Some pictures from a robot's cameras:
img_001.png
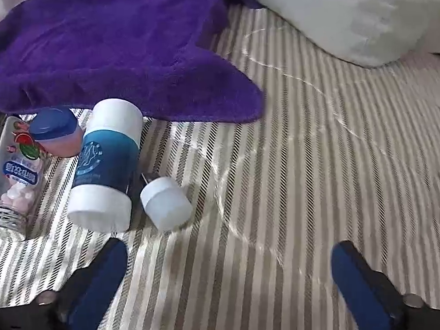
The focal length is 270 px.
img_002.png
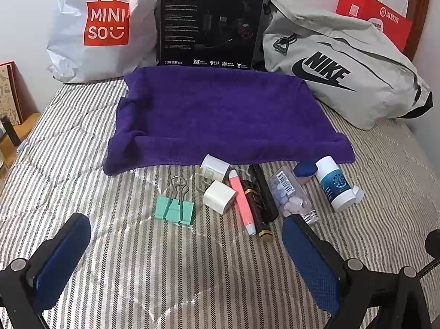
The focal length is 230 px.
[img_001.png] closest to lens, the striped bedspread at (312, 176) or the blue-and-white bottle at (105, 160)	The blue-and-white bottle.
